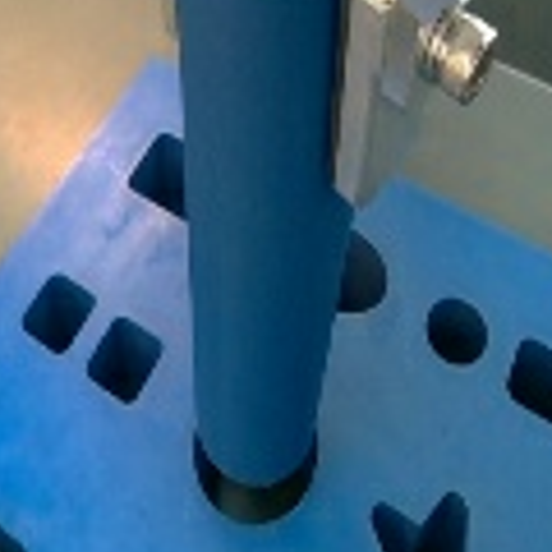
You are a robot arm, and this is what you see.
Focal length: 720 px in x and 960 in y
- Depth reading at point (181, 416)? Tell me briefly.
- About 256 mm from the camera.
- How far from the camera would you say point (43, 66) is? Tell me briefly.
- Somewhere near 412 mm.
- How far is point (324, 163) from me, looking through this camera? Tell me briefly.
- The depth is 131 mm.
- Q: distance between point (181, 416) and point (57, 34)? Tell me briefly.
- The distance is about 245 mm.
